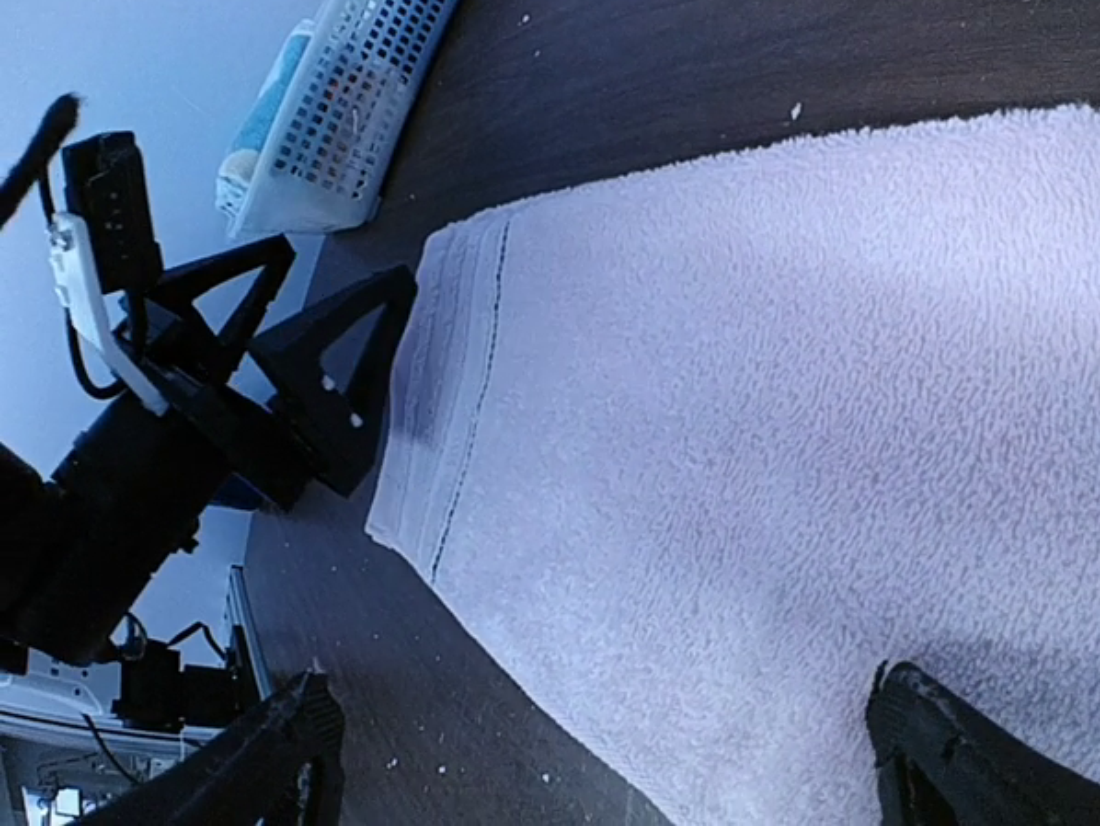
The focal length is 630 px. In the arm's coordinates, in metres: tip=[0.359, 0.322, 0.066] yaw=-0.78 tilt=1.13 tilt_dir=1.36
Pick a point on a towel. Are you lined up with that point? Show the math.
Towel: pixel (758, 425)
Where the gripper would land, going straight down: (774, 693)
Error right in the picture ~ 0.003 m
Error up in the picture ~ 0.062 m
Picture right, in the arm's axes = (cos(yaw), sin(yaw)) = (cos(-0.78), sin(-0.78)) = (0.711, -0.703)
Picture up, in the arm's axes = (-sin(yaw), cos(yaw)) = (0.703, 0.711)
Move = error right * picture right + error up * picture up = 0.003 * (0.711, -0.703) + 0.062 * (0.703, 0.711) = (0.046, 0.042) m
New position = tip + move = (0.359, 0.322) + (0.046, 0.042) = (0.405, 0.364) m
Distance to move = sqrt(0.046**2 + 0.042**2) = 0.062 m
Lined up (within 0.02 m)? 0.062 >= 0.02, so no
